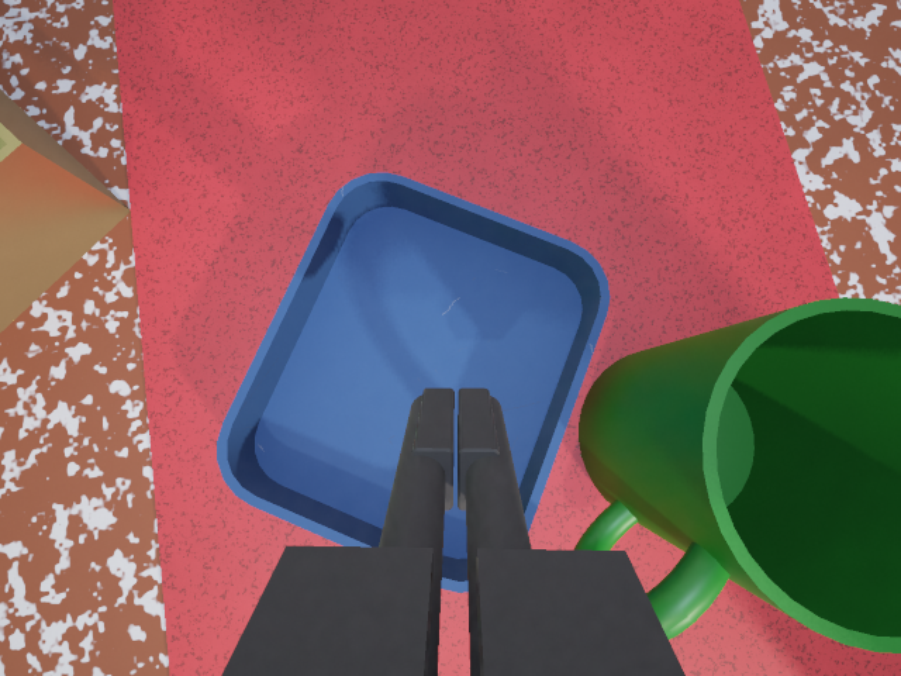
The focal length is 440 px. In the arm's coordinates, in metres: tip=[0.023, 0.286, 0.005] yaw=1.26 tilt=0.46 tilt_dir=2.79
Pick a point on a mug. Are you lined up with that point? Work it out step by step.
Mug: pixel (773, 465)
Going straight down, the gripper lands at: (453, 410)
Error right in the image ≈ 0.123 m
Error up in the image ≈ -0.018 m
Image right, in the arm's axes = (cos(yaw), sin(yaw)) = (cos(1.26), sin(1.26)) = (0.306, 0.952)
Image up, in the arm's axes = (-sin(yaw), cos(yaw)) = (-0.952, 0.306)
Move = error right · image right + error up · image up = 0.123 · (0.306, 0.952) + (-0.018) · (-0.952, 0.306) = (0.055, 0.112) m
Target = tip + move = (0.023, 0.286) + (0.055, 0.112) = (0.078, 0.398) m
Length of the move = √(0.055² + 0.112²) = 0.125 m
Lined up (within 0.02 m)? 0.125 ≥ 0.02, so no
